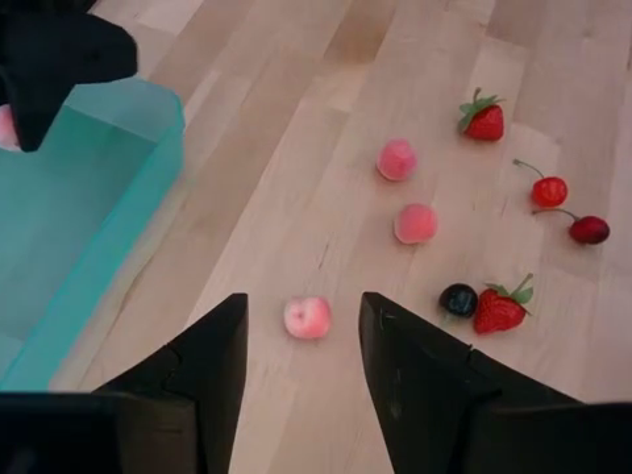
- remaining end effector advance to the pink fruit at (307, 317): 16.2 centimetres
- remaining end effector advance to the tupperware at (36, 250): 21.2 centimetres
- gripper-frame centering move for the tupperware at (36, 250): 18.8 centimetres left; 6.4 centimetres down
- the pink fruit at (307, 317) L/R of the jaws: right
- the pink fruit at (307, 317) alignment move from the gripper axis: 2.0 centimetres right; 9.4 centimetres down
